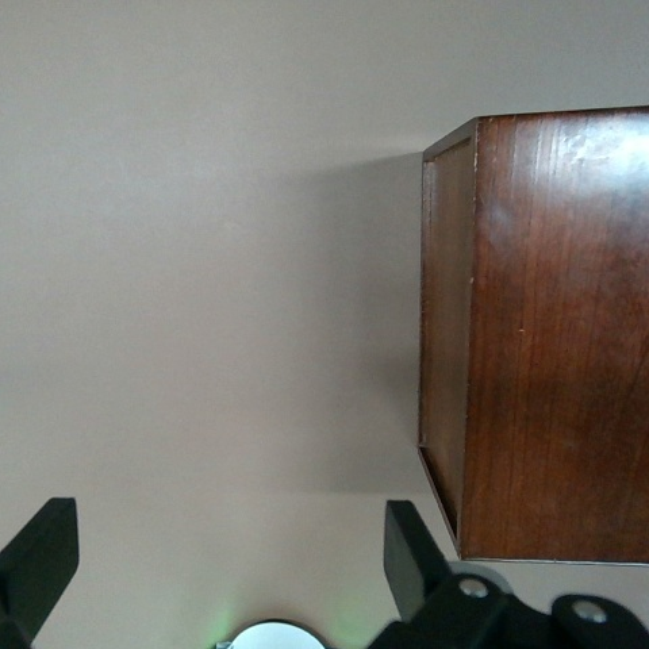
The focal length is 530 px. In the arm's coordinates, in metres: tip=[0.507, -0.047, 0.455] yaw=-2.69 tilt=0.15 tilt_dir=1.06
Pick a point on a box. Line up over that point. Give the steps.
Box: pixel (572, 340)
Where the gripper would land: (304, 314)
Gap right in the picture ≈ 0.206 m
Gap up in the picture ≈ 0.012 m, after correcting for the viewing angle (in raw pixels, the point is below the landing spot)
Picture right, in the arm's axes = (cos(yaw), sin(yaw)) = (cos(-2.69), sin(-2.69)) = (-0.900, -0.436)
Picture up, in the arm's axes = (-sin(yaw), cos(yaw)) = (0.436, -0.900)
Move = gap right · picture right + gap up · picture up = 0.206 · (-0.900, -0.436) + 0.012 · (0.436, -0.900) = (-0.180, -0.101) m
New position = tip + move = (0.507, -0.047) + (-0.180, -0.101) = (0.327, -0.148) m
Distance to move = √((-0.180)² + (-0.101)²) = 0.206 m
Lined up before the move (within 0.02 m)? 0.206 ≥ 0.02, so no
